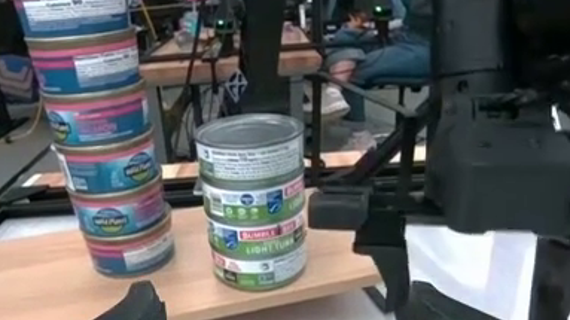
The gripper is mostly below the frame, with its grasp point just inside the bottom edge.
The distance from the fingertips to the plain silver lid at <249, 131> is 27.1 centimetres.
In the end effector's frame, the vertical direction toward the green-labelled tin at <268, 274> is down.
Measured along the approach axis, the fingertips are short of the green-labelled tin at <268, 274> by 25.8 centimetres.
